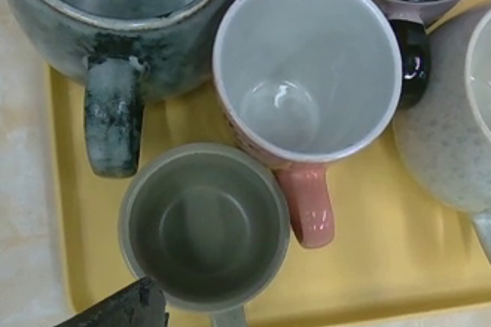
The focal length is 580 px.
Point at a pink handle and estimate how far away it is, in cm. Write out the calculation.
Pixel: (302, 182)
Edge pixels: (289, 209), (329, 203)
Size in the image = sqrt((329 - 289)^2 + (209 - 203)^2) = 40 px
Actual size: about 1.6 cm
Depth = focal length * actual size / size in the image = 580 * 1.6 / 40 = 23.2 cm
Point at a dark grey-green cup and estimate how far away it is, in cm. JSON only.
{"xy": [203, 214], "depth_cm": 27.5}
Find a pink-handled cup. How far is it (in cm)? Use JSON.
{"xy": [305, 55], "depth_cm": 25.9}
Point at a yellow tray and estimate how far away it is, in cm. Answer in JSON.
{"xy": [405, 256], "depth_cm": 30.0}
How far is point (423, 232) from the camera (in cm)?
30.3
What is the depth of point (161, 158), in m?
0.225
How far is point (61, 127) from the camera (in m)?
0.266
